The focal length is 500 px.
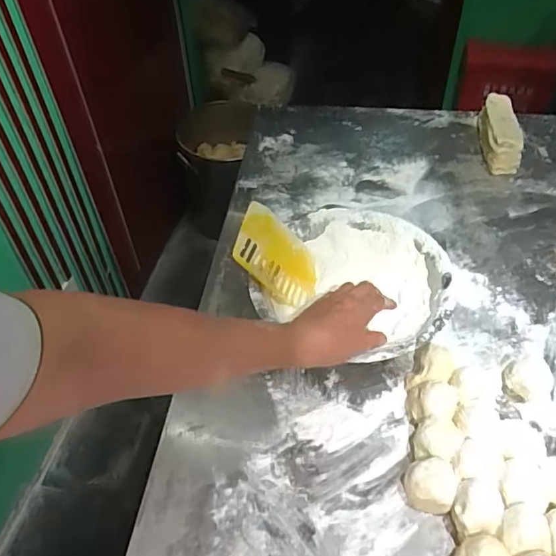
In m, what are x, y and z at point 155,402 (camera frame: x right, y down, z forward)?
(-0.384, 0.389, 1.624)

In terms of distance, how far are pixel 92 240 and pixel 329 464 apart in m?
1.17

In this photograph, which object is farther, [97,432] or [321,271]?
[97,432]

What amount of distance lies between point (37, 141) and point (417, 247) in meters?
1.02

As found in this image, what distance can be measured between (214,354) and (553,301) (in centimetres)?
57.8

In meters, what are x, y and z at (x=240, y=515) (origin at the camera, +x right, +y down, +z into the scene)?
(-0.042, 0.268, 0.581)

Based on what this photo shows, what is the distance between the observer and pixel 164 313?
43.5 cm

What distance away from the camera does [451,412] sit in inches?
23.98

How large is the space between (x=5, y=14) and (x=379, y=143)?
34.24 inches

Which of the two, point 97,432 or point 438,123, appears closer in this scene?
point 438,123

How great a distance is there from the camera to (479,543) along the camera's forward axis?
1.637ft

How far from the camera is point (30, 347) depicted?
345 mm

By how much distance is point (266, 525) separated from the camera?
57.3cm

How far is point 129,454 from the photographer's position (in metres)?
1.51

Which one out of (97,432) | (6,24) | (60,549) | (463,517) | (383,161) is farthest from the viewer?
(97,432)

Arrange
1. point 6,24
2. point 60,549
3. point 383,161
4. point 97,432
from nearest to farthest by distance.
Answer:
point 383,161, point 6,24, point 60,549, point 97,432

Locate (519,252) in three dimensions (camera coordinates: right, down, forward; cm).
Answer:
(41.2, -4.3, 83.7)

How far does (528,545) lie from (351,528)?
0.18 meters

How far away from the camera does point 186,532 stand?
22.51 inches

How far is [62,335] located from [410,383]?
1.487 ft

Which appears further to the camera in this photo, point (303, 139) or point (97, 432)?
point (97, 432)

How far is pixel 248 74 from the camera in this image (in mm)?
2068

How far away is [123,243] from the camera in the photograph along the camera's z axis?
1.62 meters
